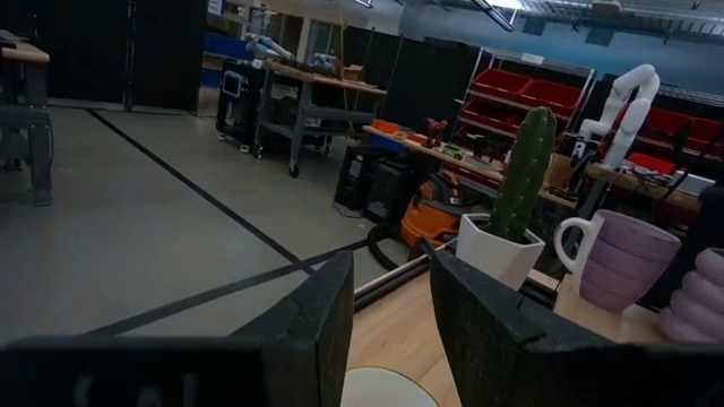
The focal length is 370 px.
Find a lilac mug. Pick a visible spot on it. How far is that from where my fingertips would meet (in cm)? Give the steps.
Where the fingertips would meet: at (398, 271), depth ≈ 11.0 cm
Lilac mug: at (627, 249), depth ≈ 40.5 cm
Ahead = object depth − fingertip depth = 40.5 − 11.0 = 29.5 cm
Right of the fingertips ≈ 28.3 cm
Down from the fingertips ≈ 2.8 cm
Total distance = √(ahead² + right² + down²) = √(29.5² + 28.3² + 2.8²) = 41.0 cm
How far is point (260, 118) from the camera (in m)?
3.92
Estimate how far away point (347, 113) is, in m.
4.28
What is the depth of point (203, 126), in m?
4.71
